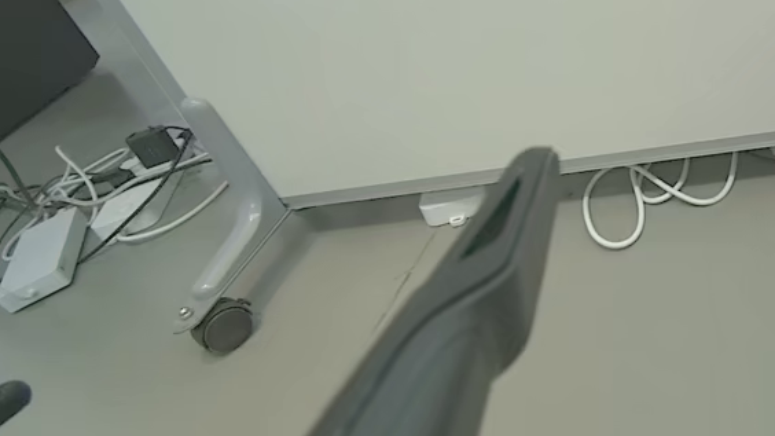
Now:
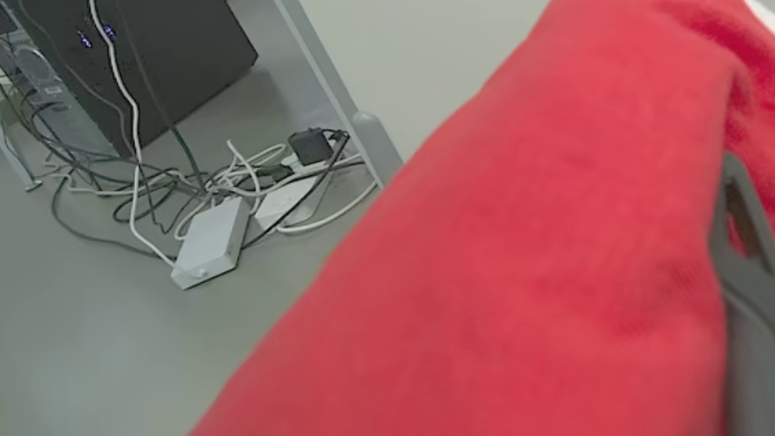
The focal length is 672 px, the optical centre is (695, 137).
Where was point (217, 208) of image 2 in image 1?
[49, 222]
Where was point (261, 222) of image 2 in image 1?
[99, 232]
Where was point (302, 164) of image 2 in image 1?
[145, 166]
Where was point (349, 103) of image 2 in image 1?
[176, 90]
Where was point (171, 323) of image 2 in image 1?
out of view
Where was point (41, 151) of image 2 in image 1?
out of view
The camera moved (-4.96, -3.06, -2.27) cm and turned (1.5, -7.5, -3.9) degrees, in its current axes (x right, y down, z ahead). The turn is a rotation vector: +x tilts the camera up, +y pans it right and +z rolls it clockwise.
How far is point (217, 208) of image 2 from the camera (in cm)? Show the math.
Match in image 1: (49, 222)
Lens distortion: too large to triangulate
Estimated depth ≈ 124.6 cm
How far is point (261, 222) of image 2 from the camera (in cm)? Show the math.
Match in image 1: (99, 232)
Lens distortion: too large to triangulate
Estimated depth ≈ 118.9 cm
